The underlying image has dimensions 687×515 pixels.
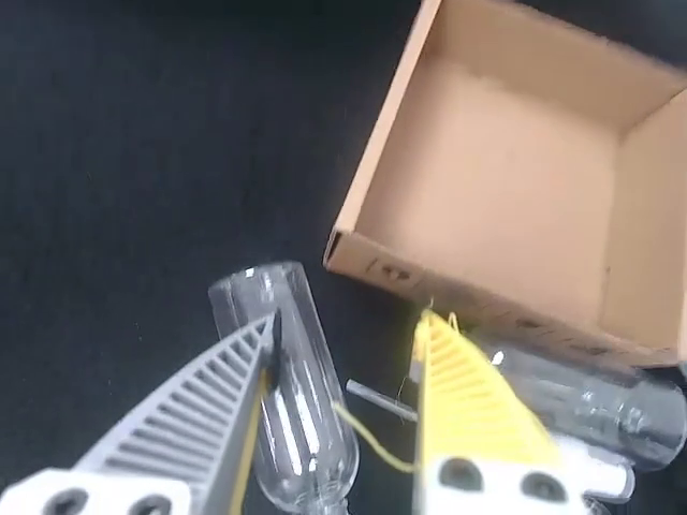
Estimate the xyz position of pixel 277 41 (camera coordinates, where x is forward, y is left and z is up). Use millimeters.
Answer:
(272, 30, 117)

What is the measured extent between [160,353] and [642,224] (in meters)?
0.242

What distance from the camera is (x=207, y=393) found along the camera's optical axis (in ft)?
0.323

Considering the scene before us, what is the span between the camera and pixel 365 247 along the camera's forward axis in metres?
0.196

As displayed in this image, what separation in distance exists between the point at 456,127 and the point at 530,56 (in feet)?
0.172

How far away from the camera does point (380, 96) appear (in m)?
0.270

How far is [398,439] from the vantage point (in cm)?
21.9

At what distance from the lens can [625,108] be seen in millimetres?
271

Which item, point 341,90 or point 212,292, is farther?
point 341,90

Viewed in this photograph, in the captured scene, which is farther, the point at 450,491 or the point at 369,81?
the point at 369,81

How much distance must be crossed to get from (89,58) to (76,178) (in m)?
0.069

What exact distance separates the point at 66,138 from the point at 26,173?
0.024 meters

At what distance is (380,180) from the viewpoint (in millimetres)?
256

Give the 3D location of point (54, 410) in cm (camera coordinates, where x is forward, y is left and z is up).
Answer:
(20.3, 11.5, -6.6)

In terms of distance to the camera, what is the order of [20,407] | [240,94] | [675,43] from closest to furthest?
[20,407]
[240,94]
[675,43]

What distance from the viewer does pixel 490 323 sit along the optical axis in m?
0.222

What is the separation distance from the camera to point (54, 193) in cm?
22.9
